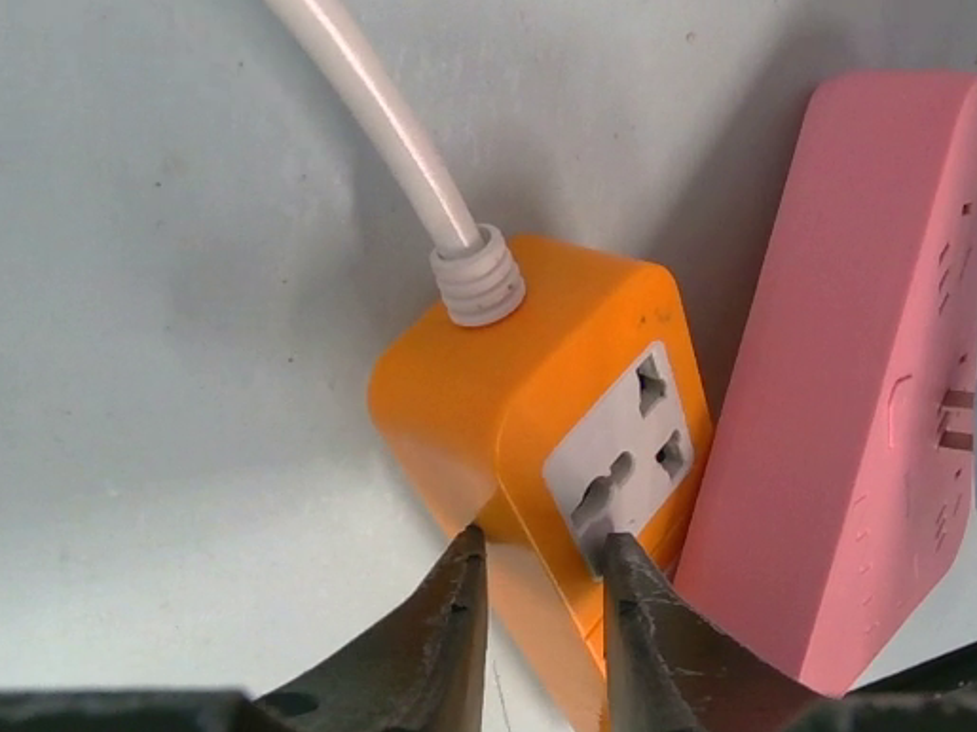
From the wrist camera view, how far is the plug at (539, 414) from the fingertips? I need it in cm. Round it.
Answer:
about 4 cm
